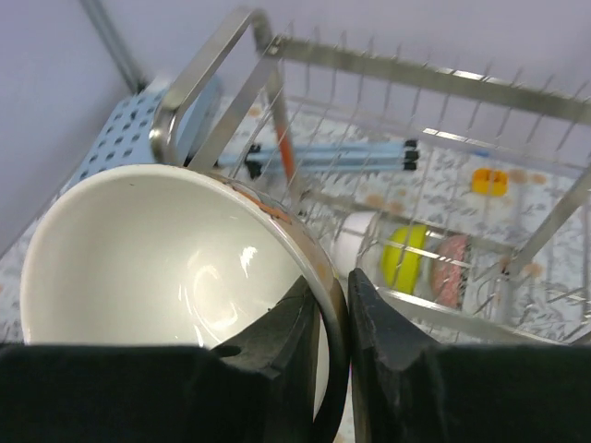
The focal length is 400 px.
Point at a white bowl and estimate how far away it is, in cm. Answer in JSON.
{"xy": [166, 258], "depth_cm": 16.4}
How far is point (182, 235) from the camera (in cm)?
15.9
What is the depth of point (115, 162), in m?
0.771
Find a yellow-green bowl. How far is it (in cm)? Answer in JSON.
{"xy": [401, 276], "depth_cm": 55.3}
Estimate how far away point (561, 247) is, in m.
0.704
